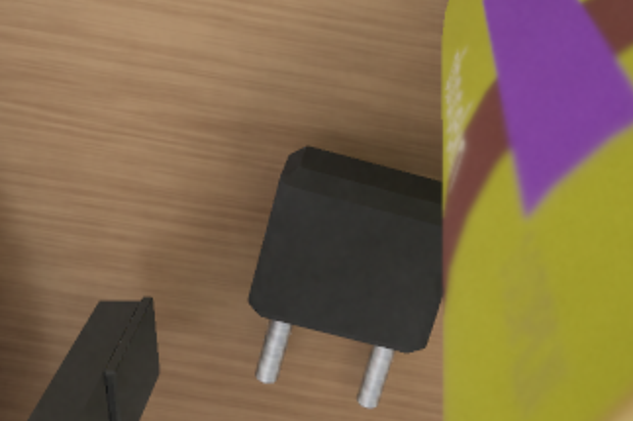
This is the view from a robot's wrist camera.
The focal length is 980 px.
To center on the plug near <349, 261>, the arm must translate left.
